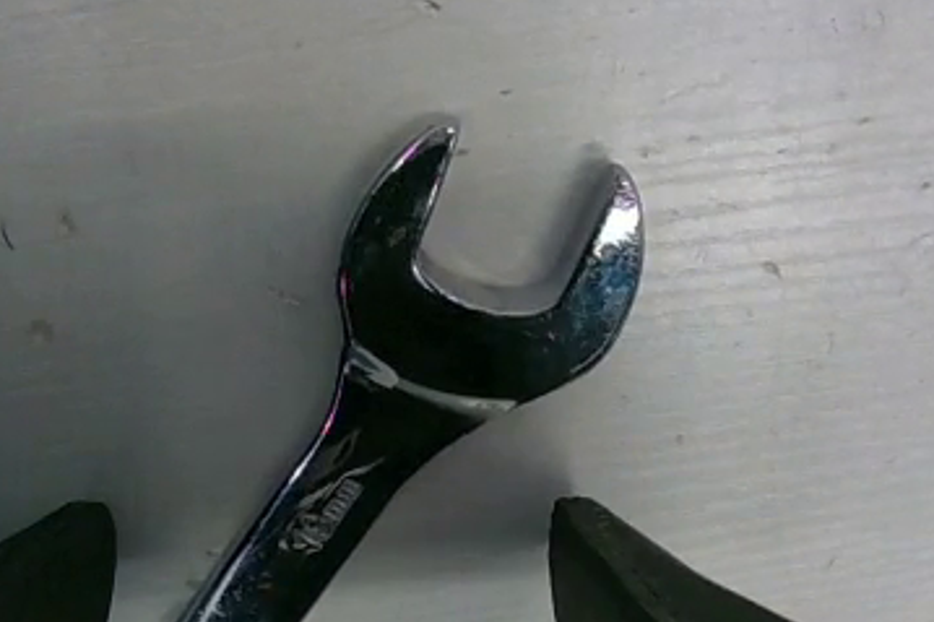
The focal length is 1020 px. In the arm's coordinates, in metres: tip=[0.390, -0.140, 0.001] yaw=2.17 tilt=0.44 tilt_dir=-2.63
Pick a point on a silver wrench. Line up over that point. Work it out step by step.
Silver wrench: pixel (362, 524)
Going straight down, the gripper lands at: (328, 518)
Offset right in the image ~ 0.006 m
Offset up in the image ~ 0.001 m
Image right, in the arm's axes = (cos(yaw), sin(yaw)) = (cos(2.17), sin(2.17)) = (-0.564, 0.826)
Image up, in the arm's axes = (-sin(yaw), cos(yaw)) = (-0.826, -0.564)
Move = offset right * image right + offset up * image up = 0.006 * (-0.564, 0.826) + 0.001 * (-0.826, -0.564) = (-0.004, 0.004) m
Goal = tip + move = (0.390, -0.140) + (-0.004, 0.004) = (0.386, -0.136) m
Length of the move = sqrt((-0.004)**2 + 0.004**2) = 0.006 m
Lined up before the move (within 0.02 m)? 0.006 < 0.02, so yes
